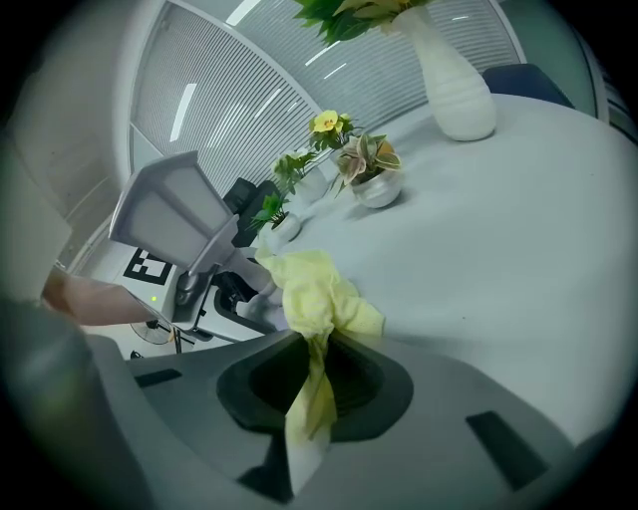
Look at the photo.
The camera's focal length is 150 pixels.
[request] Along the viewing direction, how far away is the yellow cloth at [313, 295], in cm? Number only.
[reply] 10.5
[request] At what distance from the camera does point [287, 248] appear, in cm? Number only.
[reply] 30.3
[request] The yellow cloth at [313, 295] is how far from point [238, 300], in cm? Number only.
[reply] 18.4
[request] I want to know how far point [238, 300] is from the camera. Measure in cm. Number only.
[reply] 22.8
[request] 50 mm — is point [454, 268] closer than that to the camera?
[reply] No.
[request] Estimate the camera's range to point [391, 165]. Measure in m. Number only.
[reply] 0.117
